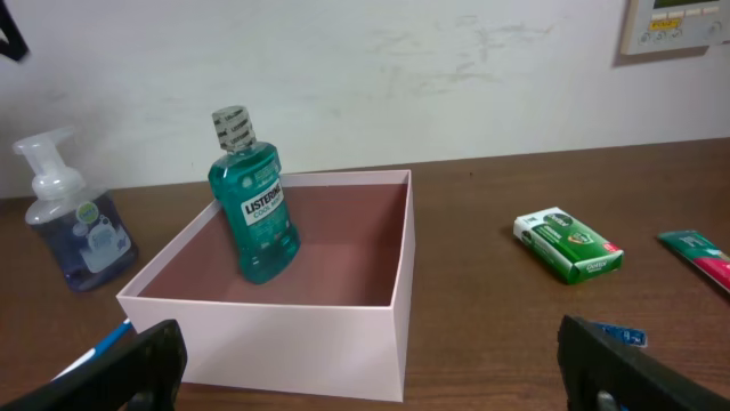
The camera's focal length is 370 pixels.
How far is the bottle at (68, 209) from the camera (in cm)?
39.0
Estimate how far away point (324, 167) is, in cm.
65.3
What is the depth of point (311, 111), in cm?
60.1
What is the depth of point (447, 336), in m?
0.305
